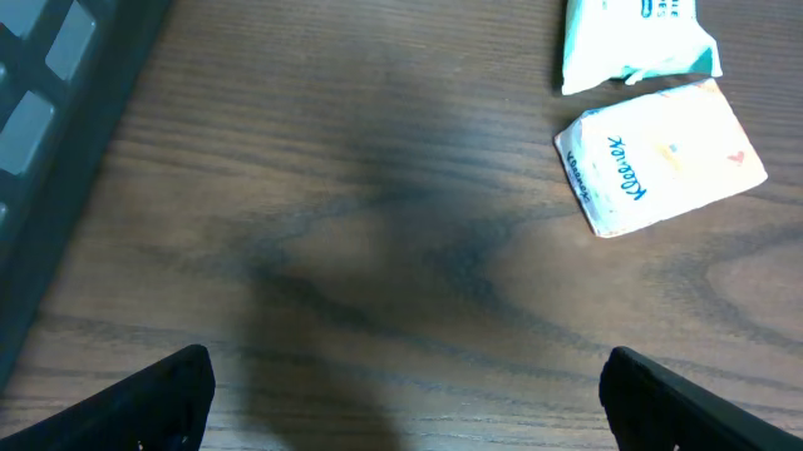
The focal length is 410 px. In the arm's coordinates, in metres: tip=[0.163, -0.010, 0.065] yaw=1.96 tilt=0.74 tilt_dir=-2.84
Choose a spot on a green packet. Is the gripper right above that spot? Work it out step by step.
Green packet: pixel (636, 39)
Going straight down, the gripper lands at: (385, 359)
Offset right in the picture ≈ 0.111 m
Offset up in the picture ≈ 0.141 m
Picture right, in the arm's axes = (cos(yaw), sin(yaw)) = (cos(1.96), sin(1.96)) = (-0.379, 0.925)
Picture up, in the arm's axes = (-sin(yaw), cos(yaw)) = (-0.925, -0.379)
Move = offset right · picture right + offset up · picture up = 0.111 · (-0.379, 0.925) + 0.141 · (-0.925, -0.379) = (-0.172, 0.049) m
Target = tip + move = (0.163, -0.010) + (-0.172, 0.049) = (-0.009, 0.039) m
Length of the move = √((-0.172)² + 0.049²) = 0.179 m
Lined up (within 0.02 m)? 0.179 ≥ 0.02, so no
